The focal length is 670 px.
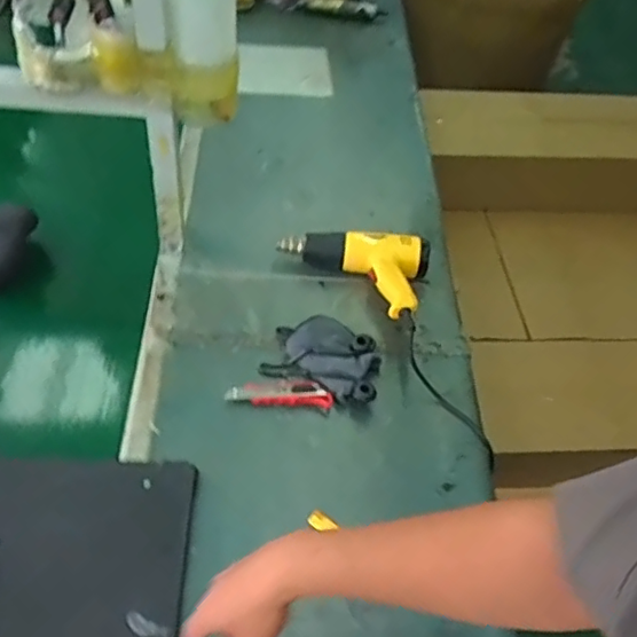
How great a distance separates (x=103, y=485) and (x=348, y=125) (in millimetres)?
886

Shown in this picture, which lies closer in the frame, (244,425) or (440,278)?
(244,425)

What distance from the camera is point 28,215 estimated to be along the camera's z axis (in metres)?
1.148

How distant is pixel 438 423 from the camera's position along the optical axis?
1.057 m

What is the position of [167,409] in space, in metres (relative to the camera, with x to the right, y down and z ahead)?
(-0.227, 0.137, 1.011)

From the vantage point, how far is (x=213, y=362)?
1.082 meters

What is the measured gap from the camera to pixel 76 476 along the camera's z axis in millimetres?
907

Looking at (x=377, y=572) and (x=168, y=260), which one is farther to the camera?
(x=168, y=260)

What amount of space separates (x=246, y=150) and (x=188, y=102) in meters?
0.275

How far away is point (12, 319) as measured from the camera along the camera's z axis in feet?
3.818

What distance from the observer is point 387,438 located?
1.048 meters

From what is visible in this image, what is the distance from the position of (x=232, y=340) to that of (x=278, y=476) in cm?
26.1

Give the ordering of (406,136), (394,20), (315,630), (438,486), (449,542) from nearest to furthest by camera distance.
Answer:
(449,542) → (315,630) → (438,486) → (406,136) → (394,20)

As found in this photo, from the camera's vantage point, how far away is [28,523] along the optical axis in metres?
0.857

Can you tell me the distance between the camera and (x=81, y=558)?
2.734ft

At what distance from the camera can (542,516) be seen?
1.650ft

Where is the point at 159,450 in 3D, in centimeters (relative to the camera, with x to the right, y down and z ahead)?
(-23.0, 19.2, 97.3)

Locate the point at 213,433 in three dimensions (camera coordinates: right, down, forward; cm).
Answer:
(-15.5, 17.0, 99.1)

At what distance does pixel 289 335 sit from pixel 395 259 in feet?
0.808

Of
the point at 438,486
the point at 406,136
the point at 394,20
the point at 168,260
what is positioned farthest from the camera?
the point at 394,20

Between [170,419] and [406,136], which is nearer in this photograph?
[170,419]

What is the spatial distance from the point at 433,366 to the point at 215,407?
35.7cm

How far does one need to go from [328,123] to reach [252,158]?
18.6 centimetres
